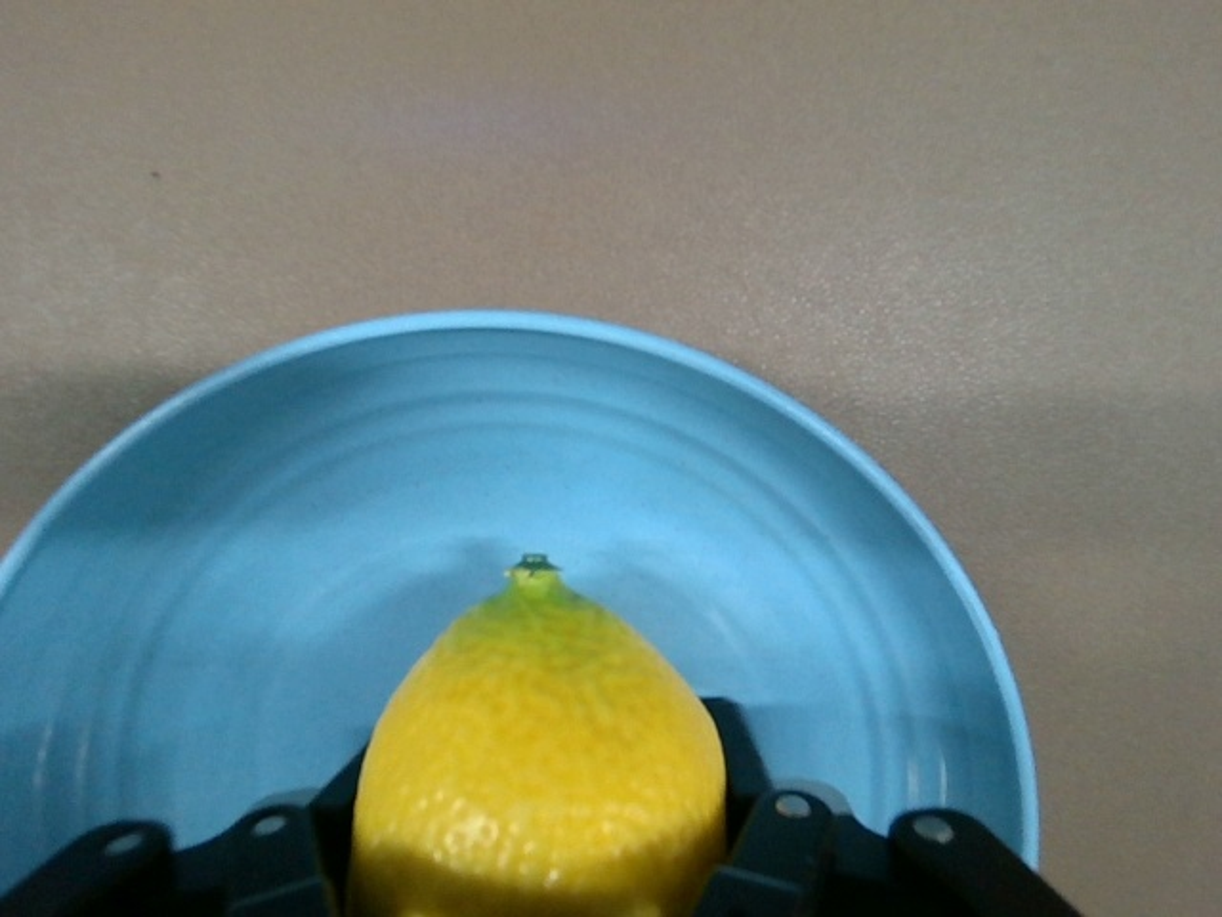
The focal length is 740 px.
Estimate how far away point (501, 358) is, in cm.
12.6
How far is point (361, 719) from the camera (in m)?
0.143
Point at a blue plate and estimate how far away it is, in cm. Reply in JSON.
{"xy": [222, 597], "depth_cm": 13.4}
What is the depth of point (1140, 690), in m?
0.156
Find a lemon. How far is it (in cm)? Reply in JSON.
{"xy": [545, 765], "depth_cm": 9.8}
